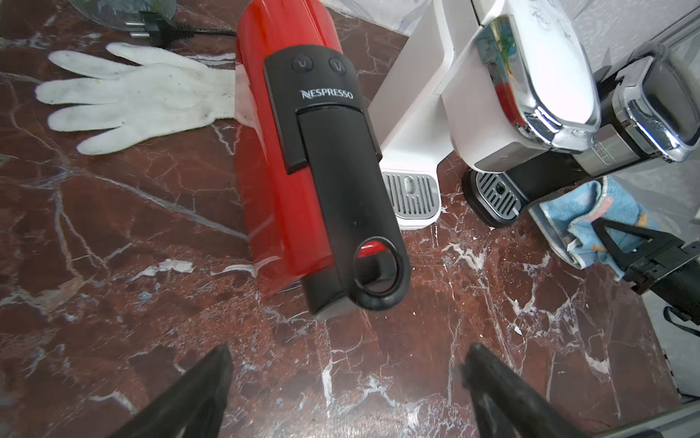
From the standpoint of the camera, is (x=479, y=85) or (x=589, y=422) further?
(x=589, y=422)

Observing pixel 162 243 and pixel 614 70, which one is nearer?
pixel 162 243

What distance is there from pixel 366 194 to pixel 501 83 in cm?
14.8

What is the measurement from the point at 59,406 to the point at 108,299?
3.23 inches

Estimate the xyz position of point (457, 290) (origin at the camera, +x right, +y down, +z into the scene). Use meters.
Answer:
(0.168, 0.105, 0.380)

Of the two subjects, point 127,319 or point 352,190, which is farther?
point 127,319

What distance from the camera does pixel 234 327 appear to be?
26.7 centimetres

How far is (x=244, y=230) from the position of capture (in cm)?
29.9

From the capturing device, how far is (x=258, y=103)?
0.153 metres

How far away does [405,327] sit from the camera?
33.4cm

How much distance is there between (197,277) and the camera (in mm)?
269

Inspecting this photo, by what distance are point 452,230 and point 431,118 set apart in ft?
0.634

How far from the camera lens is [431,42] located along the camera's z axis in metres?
0.248

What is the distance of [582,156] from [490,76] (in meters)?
0.208

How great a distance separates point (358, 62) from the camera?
454 millimetres

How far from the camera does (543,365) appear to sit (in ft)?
1.288

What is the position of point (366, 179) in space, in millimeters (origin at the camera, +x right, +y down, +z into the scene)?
(10, -20, 139)

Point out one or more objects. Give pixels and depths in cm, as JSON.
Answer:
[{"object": "white glove", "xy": [139, 95], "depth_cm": 29.6}, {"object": "red Nespresso machine", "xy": [303, 152], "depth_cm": 13.0}]
